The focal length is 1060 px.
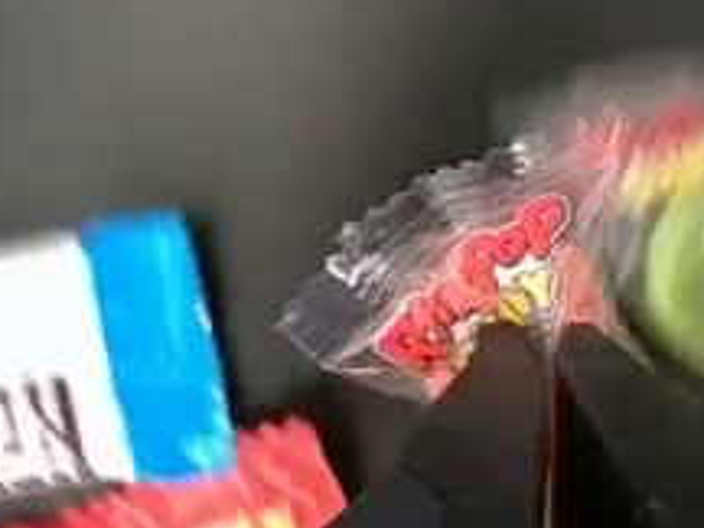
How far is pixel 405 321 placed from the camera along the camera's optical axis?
126 millimetres

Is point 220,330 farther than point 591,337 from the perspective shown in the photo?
Yes

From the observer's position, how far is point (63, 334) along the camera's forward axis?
12.5cm

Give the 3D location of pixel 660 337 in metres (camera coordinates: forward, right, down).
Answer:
(0.121, 0.036, 0.008)

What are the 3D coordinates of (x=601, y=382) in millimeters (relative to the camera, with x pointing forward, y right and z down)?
(87, 21, 10)

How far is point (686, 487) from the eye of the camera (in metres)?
0.069

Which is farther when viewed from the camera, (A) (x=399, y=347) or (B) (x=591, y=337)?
(A) (x=399, y=347)

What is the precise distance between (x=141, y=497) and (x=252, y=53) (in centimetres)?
5.5

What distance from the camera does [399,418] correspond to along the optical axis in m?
0.135

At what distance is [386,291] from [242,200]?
0.021 meters

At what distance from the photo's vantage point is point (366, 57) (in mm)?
125

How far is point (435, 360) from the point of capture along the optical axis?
0.125 m

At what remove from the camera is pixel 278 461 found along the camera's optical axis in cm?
13.0

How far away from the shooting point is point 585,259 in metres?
0.121

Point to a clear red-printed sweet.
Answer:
(444, 268)

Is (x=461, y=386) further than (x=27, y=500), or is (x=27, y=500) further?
(x=27, y=500)

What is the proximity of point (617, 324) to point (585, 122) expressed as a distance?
2.4 centimetres
